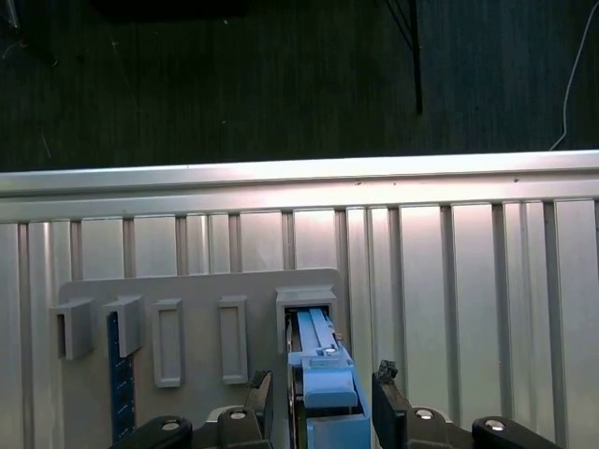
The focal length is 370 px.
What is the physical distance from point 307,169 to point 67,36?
1.194 metres

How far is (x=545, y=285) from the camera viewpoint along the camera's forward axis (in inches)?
10.91

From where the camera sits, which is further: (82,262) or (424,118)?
(424,118)

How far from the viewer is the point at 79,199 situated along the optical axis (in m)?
0.274

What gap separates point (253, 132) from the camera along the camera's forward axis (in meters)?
1.091

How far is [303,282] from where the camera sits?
26.8 centimetres

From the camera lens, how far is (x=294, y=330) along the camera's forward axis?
0.216 meters

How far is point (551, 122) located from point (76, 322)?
4.343ft

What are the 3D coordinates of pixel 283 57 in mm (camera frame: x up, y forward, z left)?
(509, 1095, 49)

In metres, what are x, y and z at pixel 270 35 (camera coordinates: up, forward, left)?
(0.576, 1.095, 0.086)

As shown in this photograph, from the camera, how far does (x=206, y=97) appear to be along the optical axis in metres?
1.090

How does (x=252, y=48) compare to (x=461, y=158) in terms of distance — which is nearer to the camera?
(x=461, y=158)

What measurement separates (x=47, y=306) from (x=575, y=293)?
0.396 m

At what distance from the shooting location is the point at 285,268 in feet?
0.905

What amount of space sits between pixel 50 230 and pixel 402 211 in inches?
10.37

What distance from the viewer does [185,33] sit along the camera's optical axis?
3.576ft

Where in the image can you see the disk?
(328, 398)

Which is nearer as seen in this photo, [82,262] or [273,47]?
[82,262]
